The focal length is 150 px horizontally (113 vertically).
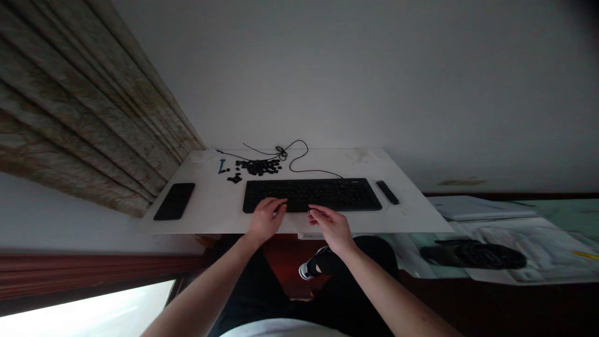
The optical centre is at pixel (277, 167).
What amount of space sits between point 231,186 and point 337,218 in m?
0.35

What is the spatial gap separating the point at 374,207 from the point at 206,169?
2.011 ft

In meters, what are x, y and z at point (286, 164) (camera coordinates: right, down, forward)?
(0.038, -0.017, 0.588)

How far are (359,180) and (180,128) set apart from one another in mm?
687

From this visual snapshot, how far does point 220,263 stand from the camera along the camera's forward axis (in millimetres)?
296

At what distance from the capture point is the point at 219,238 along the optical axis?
101.8 cm

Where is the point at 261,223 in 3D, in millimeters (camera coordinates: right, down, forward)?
(-36, 169, 336)

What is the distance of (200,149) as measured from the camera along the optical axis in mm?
640

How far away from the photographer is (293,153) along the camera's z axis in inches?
24.15

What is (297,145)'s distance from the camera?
2.078ft

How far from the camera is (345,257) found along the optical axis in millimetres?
292

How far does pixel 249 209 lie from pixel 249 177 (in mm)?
159

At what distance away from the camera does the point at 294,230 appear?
41.3 centimetres

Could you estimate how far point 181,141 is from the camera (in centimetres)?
59.5

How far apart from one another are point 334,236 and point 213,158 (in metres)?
0.56

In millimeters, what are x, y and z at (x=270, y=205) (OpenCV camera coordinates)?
(-15, 124, 365)

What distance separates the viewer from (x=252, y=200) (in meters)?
0.46

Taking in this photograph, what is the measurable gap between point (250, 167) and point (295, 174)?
0.586 feet

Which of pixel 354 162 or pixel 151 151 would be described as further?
pixel 354 162

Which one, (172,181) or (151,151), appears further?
(172,181)
